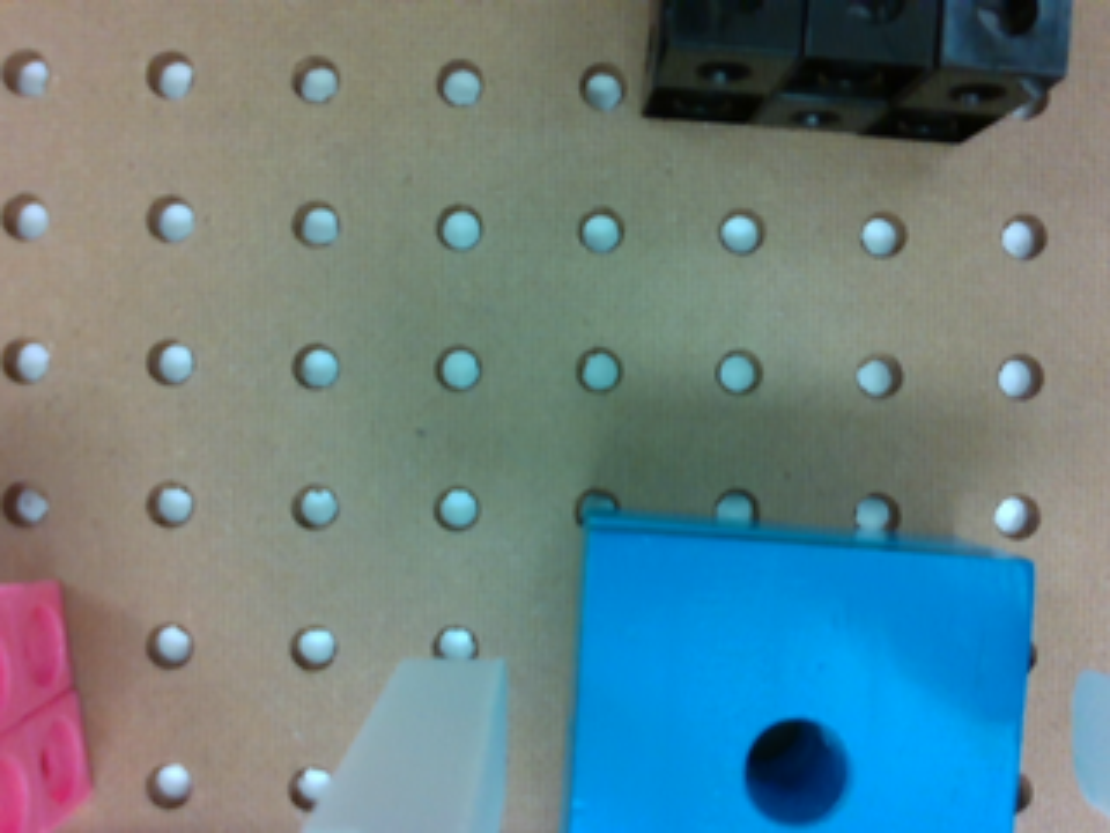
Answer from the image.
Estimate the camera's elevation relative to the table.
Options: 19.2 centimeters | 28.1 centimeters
19.2 centimeters
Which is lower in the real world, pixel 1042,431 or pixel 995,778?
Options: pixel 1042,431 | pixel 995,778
pixel 1042,431
